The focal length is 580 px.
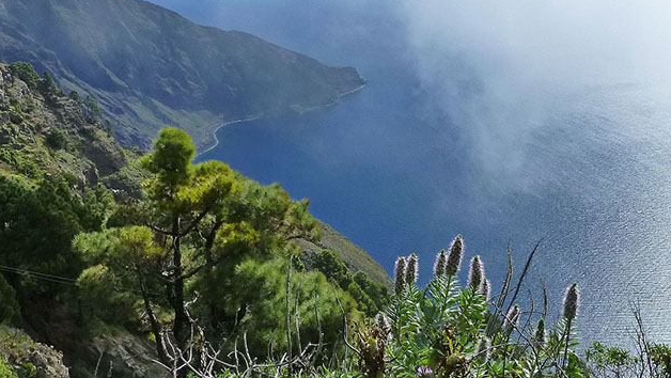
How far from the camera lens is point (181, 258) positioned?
9.42m

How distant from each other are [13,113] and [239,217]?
1451 inches

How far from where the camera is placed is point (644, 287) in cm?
3181

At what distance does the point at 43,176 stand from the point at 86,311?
18.2 m

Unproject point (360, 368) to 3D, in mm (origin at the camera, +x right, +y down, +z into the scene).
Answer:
(65, 477, 1569)

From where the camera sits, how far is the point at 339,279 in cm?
2225

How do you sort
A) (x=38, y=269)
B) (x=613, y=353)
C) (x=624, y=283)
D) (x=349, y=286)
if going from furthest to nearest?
(x=624, y=283)
(x=349, y=286)
(x=38, y=269)
(x=613, y=353)

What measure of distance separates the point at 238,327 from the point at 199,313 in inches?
47.0

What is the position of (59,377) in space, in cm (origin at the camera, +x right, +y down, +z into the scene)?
(-428, 292, 899)

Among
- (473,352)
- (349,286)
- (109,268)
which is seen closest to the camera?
(473,352)

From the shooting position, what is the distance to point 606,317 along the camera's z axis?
27.7 metres

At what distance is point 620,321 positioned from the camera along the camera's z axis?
26789mm

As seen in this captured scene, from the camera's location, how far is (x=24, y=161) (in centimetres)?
3178

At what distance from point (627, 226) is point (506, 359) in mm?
43948

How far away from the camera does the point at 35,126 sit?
4161 centimetres

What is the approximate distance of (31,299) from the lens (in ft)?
44.0

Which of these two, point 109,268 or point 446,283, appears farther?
point 109,268

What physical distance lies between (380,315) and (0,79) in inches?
2128

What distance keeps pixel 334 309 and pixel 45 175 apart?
26076 millimetres

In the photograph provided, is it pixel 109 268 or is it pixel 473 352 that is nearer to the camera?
pixel 473 352

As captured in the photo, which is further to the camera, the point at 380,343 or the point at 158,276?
the point at 158,276

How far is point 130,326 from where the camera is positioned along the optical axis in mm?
12900

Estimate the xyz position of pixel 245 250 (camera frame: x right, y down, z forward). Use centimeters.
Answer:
(-143, 97, 920)
